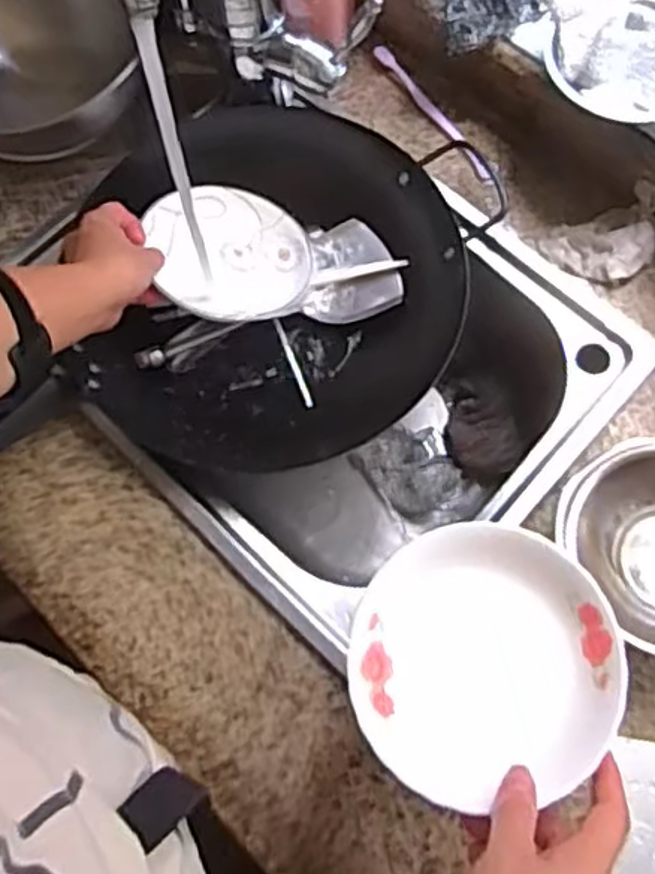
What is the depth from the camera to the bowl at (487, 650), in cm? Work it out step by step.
Edges: (487, 522), (487, 816)
Actual span across the view ≈ 17.1 cm
Apparent span = 816 - 522 = 294 px
Focal length ≈ 880 px
Depth = focal length * actual span / apparent span = 880 * 17.1 / 294 = 51.2 cm
